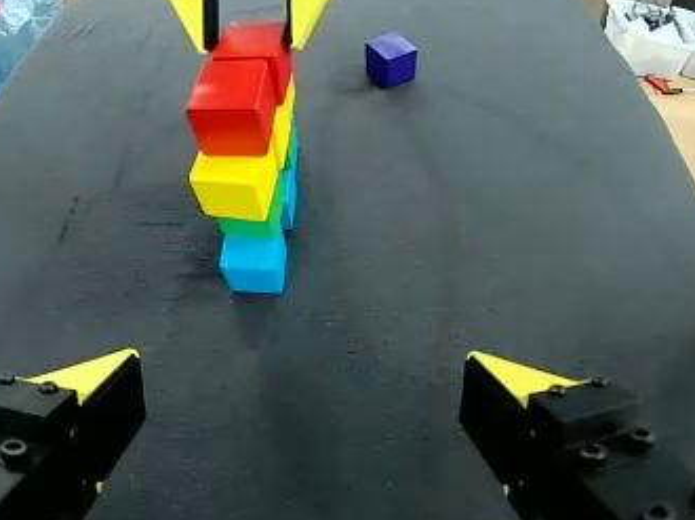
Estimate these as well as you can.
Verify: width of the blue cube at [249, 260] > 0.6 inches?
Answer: Yes.
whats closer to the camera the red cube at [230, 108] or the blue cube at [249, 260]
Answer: The red cube.
